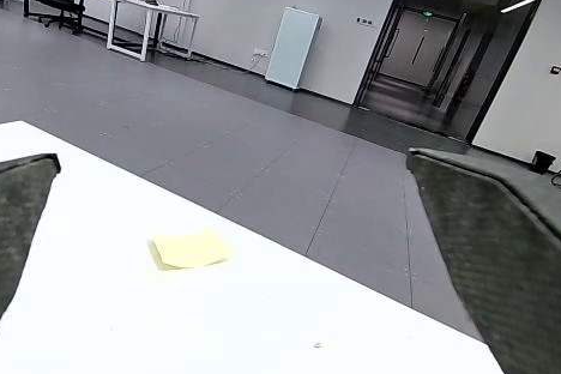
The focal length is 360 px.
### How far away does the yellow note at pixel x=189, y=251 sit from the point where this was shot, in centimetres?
The camera is 41.2 cm from the yellow note at pixel x=189, y=251.

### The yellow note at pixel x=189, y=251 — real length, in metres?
close to 0.083 m

